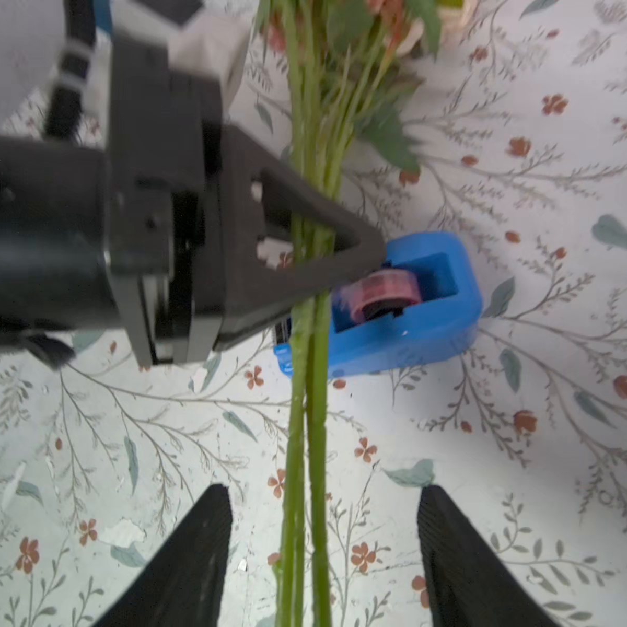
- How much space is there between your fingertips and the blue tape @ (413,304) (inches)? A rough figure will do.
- Right now, the blue tape @ (413,304) is 4 in from the gripper tips.
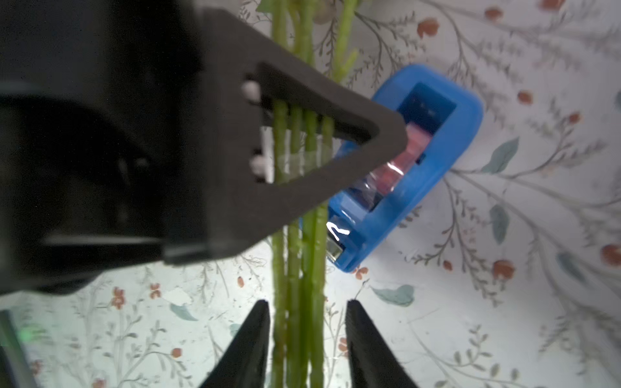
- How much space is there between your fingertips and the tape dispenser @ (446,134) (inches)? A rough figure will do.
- Right now, the tape dispenser @ (446,134) is 4 in from the gripper tips.
